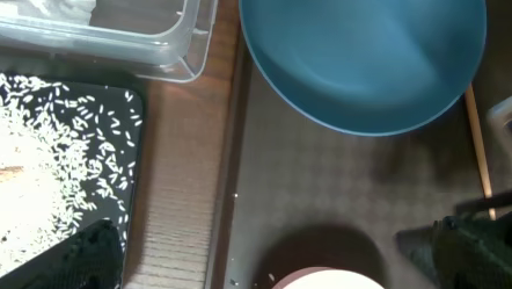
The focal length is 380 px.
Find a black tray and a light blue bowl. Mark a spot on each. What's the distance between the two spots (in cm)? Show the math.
Black tray: at (326, 189), depth ≈ 31.9 cm
Light blue bowl: at (365, 16), depth ≈ 34.0 cm
Gap across the image ≈ 15.6 cm
Depth gap = 34.0 - 31.9 = 2.1 cm
Total distance = sqrt(gap across the image^2 + depth gap^2) = sqrt(15.6^2 + 2.1^2) = 15.7 cm
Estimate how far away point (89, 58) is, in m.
0.297
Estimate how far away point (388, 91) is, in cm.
33.0
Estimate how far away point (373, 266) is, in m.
0.317
